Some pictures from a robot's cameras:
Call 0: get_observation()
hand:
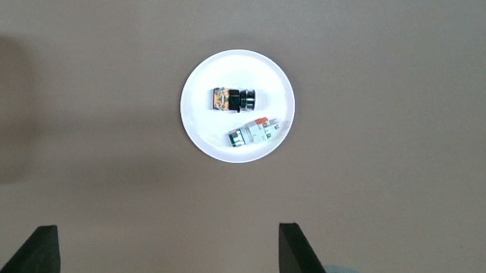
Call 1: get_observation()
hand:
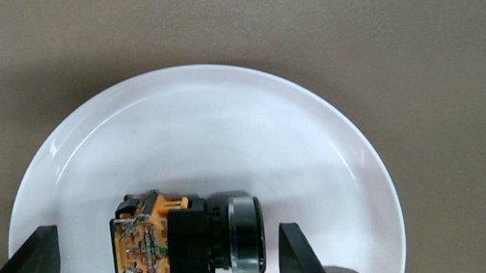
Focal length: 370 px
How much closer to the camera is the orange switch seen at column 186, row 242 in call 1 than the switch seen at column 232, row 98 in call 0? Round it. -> 43 cm.
